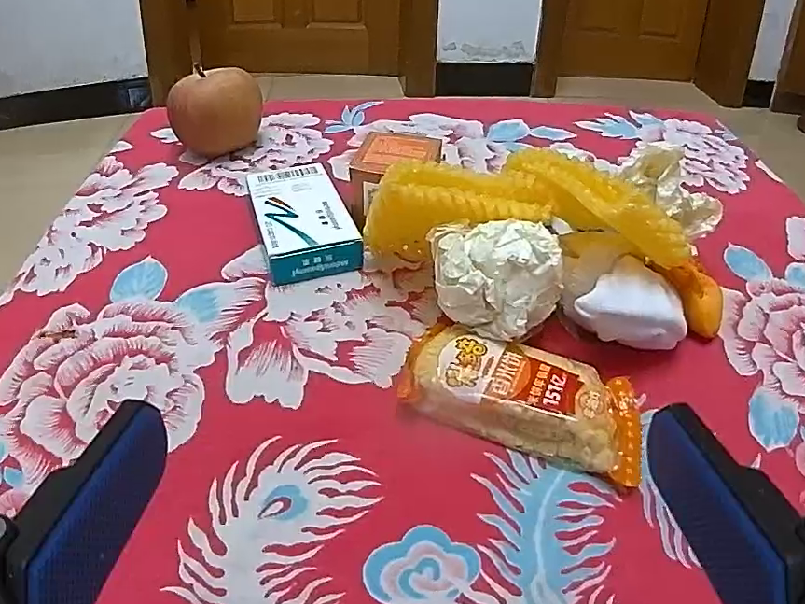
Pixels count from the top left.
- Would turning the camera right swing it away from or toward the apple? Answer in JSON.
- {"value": "away from"}
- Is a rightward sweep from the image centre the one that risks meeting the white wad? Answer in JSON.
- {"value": "yes"}
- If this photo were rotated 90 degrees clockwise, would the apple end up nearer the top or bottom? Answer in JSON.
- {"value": "top"}
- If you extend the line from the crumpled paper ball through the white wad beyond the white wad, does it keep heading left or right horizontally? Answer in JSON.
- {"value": "right"}
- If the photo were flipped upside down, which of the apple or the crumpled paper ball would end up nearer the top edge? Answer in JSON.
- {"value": "the crumpled paper ball"}
